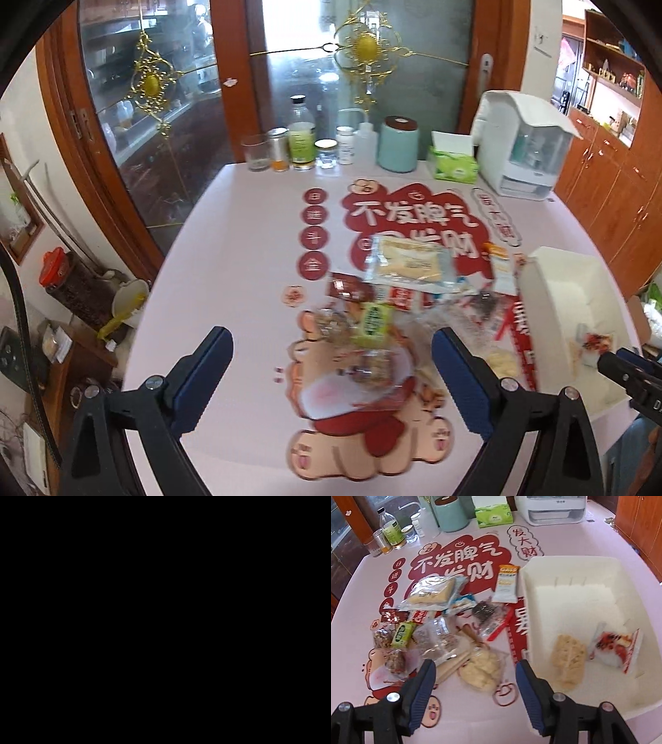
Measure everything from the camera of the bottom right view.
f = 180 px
### Estimate, in the real 3D scene, the distance from the orange-and-white bar at (507, 583) to the teal canister at (450, 512). (in inches) Digits only.
14.9

### camera to the green tissue box at (493, 515) distance pls
(in inches) Digits only.
21.3

### Tell me which of the pale puffed snack at (481, 674) and the green packet at (403, 634) is more distant from the lens.
green packet

### Could you estimate how far the teal canister at (450, 512) is from the camera (inches)? Digits only.
21.5

